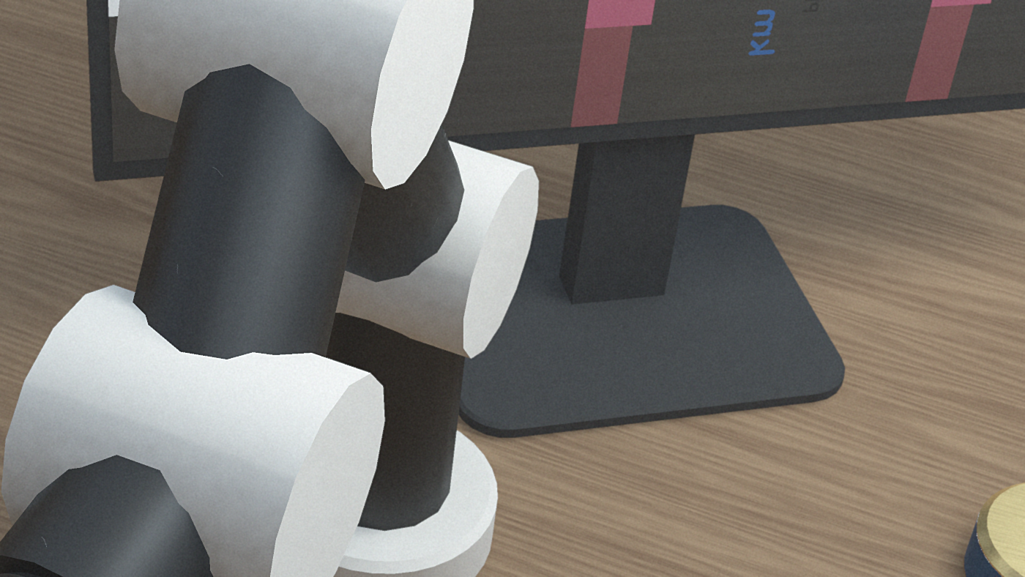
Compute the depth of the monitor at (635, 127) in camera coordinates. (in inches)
41.0 in or so.

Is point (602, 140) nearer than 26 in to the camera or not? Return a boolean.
False

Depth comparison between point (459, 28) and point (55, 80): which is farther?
Point (55, 80) sits farther back.

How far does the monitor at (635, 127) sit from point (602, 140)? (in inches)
That's roughly 0.7 in.

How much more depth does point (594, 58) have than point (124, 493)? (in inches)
Something like 15.8 in.

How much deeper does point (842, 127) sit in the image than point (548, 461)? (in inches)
Something like 10.6 in.

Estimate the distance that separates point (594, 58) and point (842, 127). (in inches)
Roughly 13.7 in.

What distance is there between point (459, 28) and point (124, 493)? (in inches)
Around 8.0 in, point to point.

